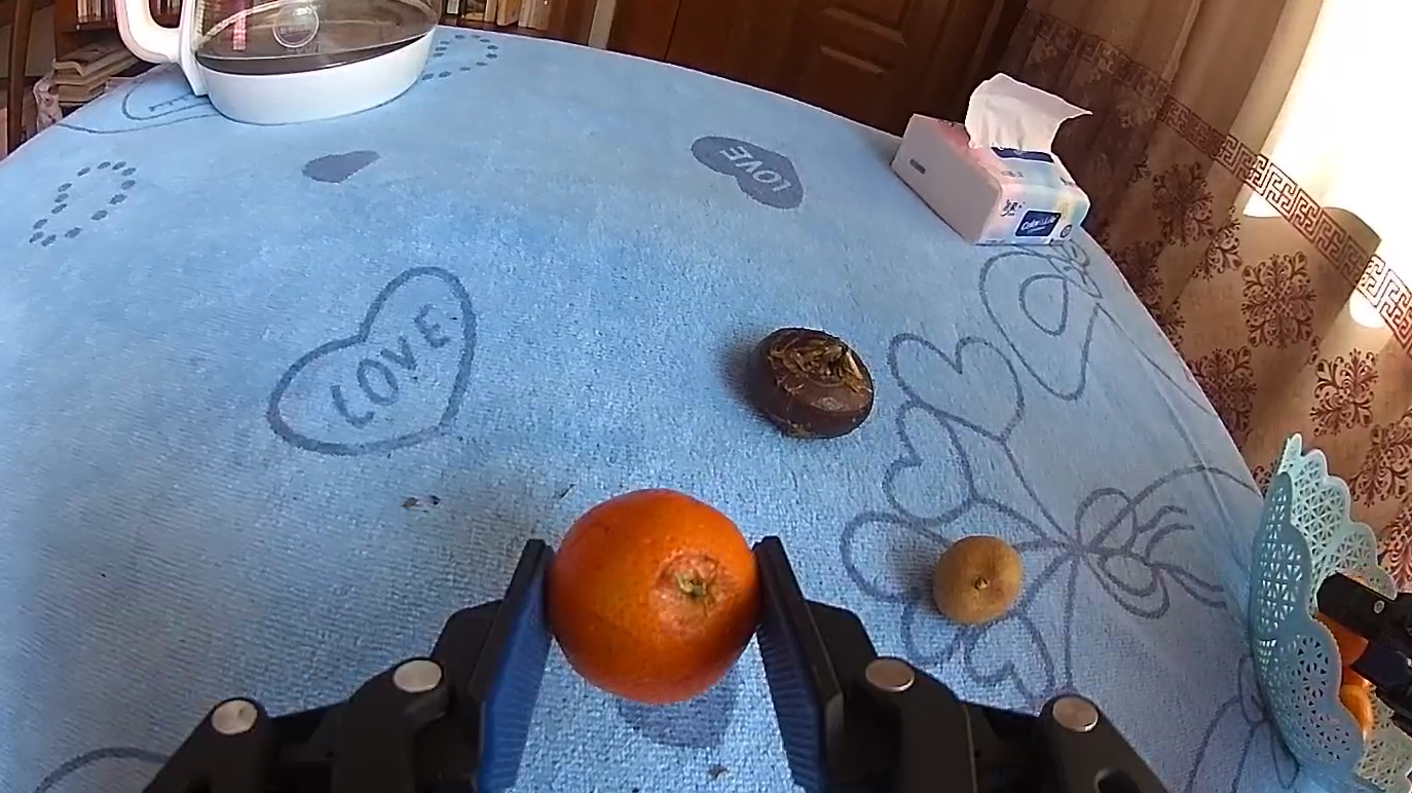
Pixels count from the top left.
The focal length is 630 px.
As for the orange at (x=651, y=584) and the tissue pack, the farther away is the tissue pack.
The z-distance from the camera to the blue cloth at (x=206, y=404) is 153mm.
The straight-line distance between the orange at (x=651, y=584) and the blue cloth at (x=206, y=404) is 145mm.
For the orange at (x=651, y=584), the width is 37mm.
